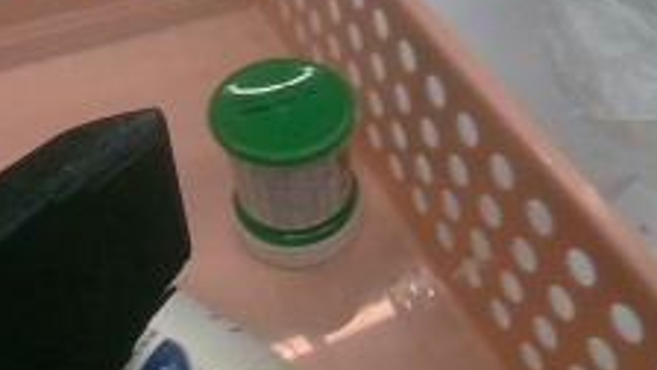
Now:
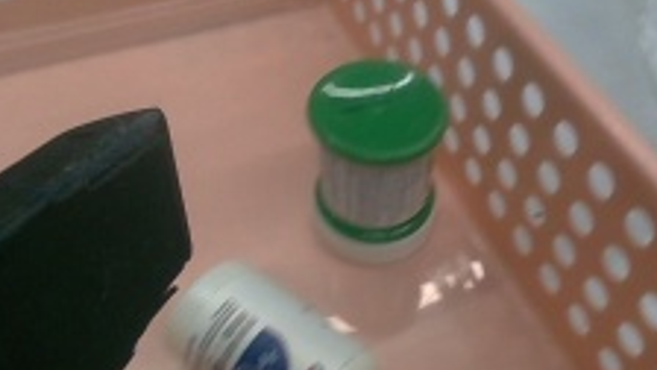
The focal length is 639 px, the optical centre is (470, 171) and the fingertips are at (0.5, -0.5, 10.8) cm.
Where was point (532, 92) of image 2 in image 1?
[434, 84]
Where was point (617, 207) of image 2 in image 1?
[518, 197]
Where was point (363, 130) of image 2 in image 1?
[265, 130]
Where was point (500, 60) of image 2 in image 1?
[404, 53]
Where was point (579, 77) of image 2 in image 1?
[474, 67]
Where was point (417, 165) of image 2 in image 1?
[325, 164]
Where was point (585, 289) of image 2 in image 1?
[502, 282]
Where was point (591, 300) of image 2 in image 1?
[508, 294]
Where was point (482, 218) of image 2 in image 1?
[409, 214]
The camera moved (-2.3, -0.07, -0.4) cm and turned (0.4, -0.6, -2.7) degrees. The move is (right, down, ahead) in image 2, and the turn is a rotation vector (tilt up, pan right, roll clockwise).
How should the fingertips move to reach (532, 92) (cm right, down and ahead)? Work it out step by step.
Same point in image 1: (434, 84)
Lens distortion: small
With the camera's turn undone = (434, 84) rotated by (-0.4, 0.6, 2.7) degrees = (445, 87)
Parallax in x = 445 - 532 = -87 px
Pixels from centre = 445 - 470 = -25 px
Depth = (focal length * move right - pixels from centre * move ahead) / parallax = (639 * (-2.3) - (-25) * (-0.4)) / (-87) = (-1469.7 - 10) / (-87) = -1479.7 / (-87) = 17.0 cm
Right of the camera = (x - centre x) * depth / focal length = (532 - 470) * 17.0 / 639 = 1.6 cm
Down from the camera = (y - centre y) * depth / focal length = (92 - 171) * 17.0 / 639 = -2.1 cm
From the fingertips = (right, down, depth) - fingertips = (1.6, -2.1, 17.0) - (0.5, -0.5, 10.8) = (1.1, -1.6, 6.2) cm
Between the fingers? no
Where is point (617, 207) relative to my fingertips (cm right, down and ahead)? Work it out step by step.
Same point in image 1: (518, 197)
Lens distortion: small
With the camera's turn undone = (518, 197) rotated by (-0.4, 0.6, 2.7) degrees = (523, 204)
Parallax in x = 523 - 617 = -94 px
Pixels from centre = 523 - 470 = 53 px
Depth = (focal length * move right - pixels from centre * move ahead) / parallax = (639 * (-2.3) - 53 * (-0.4)) / (-94) = (-1469.7 - (-21.2)) / (-94) = -1448.5 / (-94) = 15.4 cm
Right of the camera = (x - centre x) * depth / focal length = (617 - 470) * 15.4 / 639 = 3.5 cm
Down from the camera = (y - centre y) * depth / focal length = (207 - 171) * 15.4 / 639 = 0.9 cm
From the fingertips = (right, down, depth) - fingertips = (3.5, 0.9, 15.4) - (0.5, -0.5, 10.8) = (3.0, 1.4, 4.6) cm
Between the fingers? no
